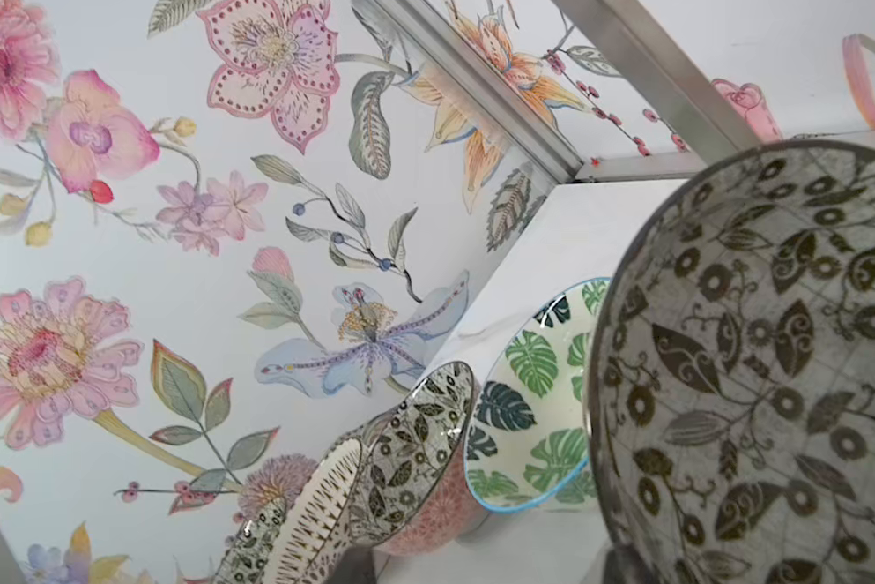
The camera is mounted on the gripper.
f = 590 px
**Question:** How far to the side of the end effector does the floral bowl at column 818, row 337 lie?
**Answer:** 9.8 cm right, approximately.

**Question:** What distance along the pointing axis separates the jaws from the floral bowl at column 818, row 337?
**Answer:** About 8.4 cm along the axis.

